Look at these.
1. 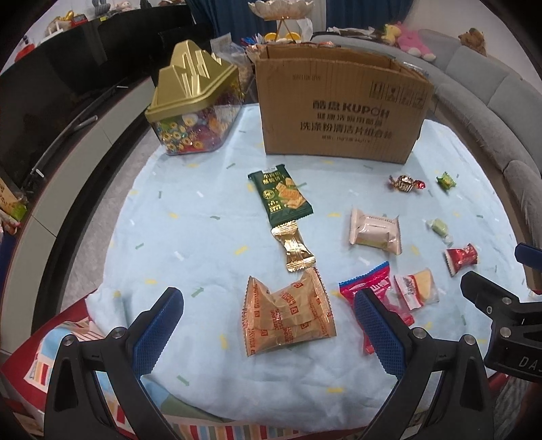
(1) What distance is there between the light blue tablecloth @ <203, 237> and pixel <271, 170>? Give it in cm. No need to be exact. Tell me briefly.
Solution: approx 12 cm
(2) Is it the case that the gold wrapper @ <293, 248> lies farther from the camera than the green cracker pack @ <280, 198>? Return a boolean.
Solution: false
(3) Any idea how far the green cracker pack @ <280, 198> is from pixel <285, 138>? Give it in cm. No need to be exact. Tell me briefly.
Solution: Approximately 10 cm.
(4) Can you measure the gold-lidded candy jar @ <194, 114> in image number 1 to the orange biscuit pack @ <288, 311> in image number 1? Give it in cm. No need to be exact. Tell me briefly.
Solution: Best guess: 29 cm.
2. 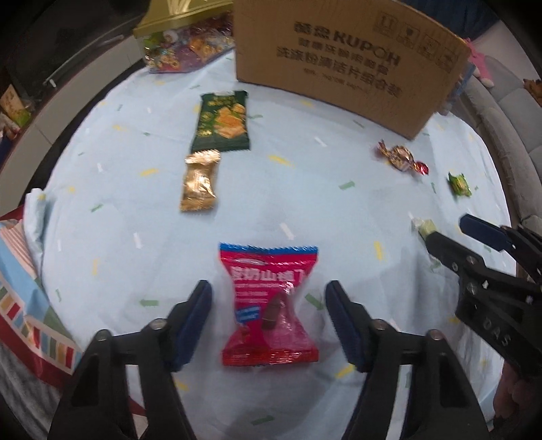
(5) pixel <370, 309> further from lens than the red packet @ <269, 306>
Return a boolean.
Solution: true
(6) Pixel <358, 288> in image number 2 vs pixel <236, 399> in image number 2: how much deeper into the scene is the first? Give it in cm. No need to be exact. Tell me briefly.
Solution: Roughly 3 cm farther from the camera.
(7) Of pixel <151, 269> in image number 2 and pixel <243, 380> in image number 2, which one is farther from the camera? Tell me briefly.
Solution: Pixel <151, 269> in image number 2, by depth.
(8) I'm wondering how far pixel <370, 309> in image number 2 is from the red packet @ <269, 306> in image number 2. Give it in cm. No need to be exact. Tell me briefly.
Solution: About 8 cm apart.
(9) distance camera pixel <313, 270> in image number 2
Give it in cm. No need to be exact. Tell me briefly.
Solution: Somewhere near 14 cm.
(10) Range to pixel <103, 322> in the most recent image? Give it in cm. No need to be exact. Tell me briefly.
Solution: 11 cm or so.
